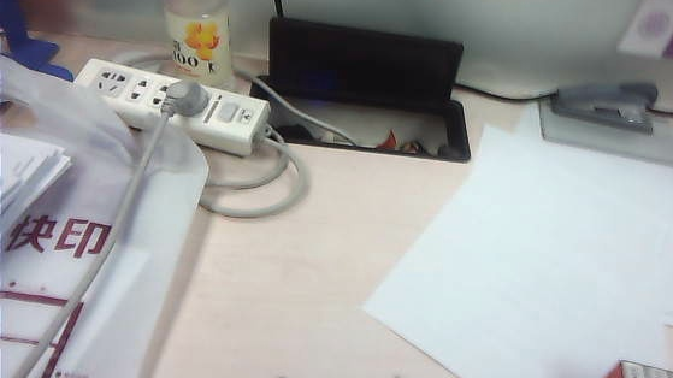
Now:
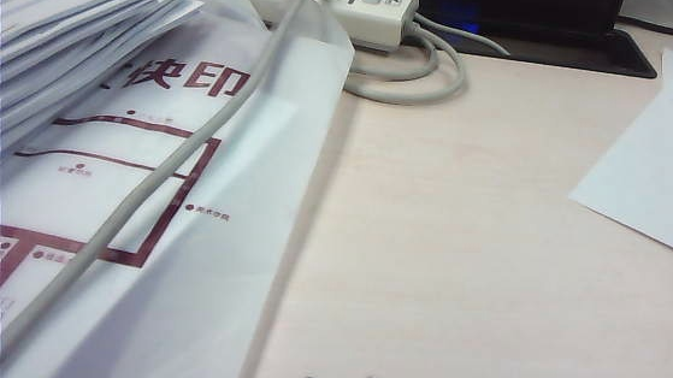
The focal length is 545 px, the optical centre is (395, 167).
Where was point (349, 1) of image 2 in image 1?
[205, 120]
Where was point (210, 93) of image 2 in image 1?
[75, 254]
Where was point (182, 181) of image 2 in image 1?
[53, 349]
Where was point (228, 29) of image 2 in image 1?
[95, 170]
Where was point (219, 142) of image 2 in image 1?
[82, 305]
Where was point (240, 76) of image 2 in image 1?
[102, 230]
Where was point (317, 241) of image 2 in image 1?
[161, 376]
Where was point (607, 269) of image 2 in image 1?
[372, 376]
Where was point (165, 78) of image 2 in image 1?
[39, 240]
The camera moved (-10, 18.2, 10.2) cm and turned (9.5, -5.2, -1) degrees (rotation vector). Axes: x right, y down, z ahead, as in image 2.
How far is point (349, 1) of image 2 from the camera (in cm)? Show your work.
In image 1: (205, 120)
Lens distortion: small
Corrected for the turn = (205, 120) rotated by (-9.5, 5.2, 1) degrees = (259, 208)
Shift in y = 208 - 1 = 207 px
Pixels from centre = 208 - 167 = 41 px
Depth = (focal length * move down - pixels from centre * move ahead) / shift = (545 * 18.2 - 41 * 10.2) / 207 = (9919 - 418.2) / 207 = 9500.8 / 207 = 45.9 cm
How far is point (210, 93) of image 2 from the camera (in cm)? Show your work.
In image 1: (75, 254)
Lens distortion: small
Corrected for the turn = (75, 254) rotated by (-9.5, 5.2, 1) degrees = (125, 338)
Shift in y = 338 - 93 = 245 px
Pixels from centre = 338 - 167 = 171 px
Depth = (focal length * move down - pixels from centre * move ahead) / shift = (545 * 18.2 - 171 * 10.2) / 245 = (9919 - 1744.2) / 245 = 8174.8 / 245 = 33.4 cm
